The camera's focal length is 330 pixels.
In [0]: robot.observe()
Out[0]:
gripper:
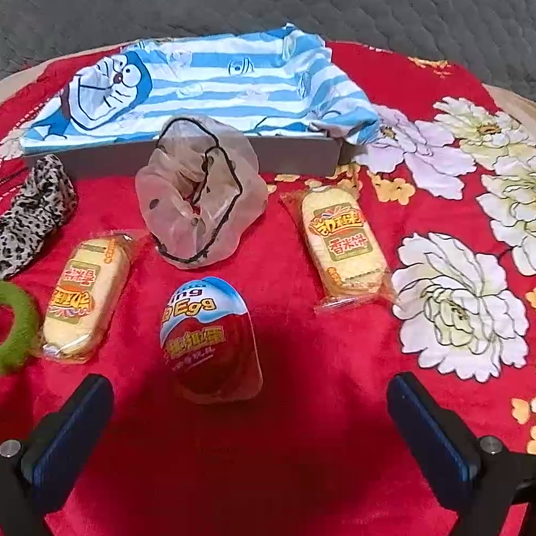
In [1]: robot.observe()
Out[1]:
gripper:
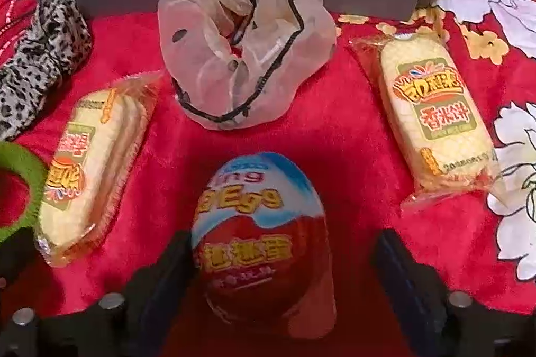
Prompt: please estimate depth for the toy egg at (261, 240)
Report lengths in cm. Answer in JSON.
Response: {"result_cm": 9.3}

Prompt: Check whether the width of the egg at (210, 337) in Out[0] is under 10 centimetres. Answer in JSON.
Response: {"result": true}

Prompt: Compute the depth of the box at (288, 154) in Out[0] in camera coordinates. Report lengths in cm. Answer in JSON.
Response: {"result_cm": 25.0}

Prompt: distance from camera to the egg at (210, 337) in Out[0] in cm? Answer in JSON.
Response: {"result_cm": 14.8}

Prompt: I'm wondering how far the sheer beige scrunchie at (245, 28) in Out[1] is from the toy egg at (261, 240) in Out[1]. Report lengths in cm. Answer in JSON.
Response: {"result_cm": 10.5}

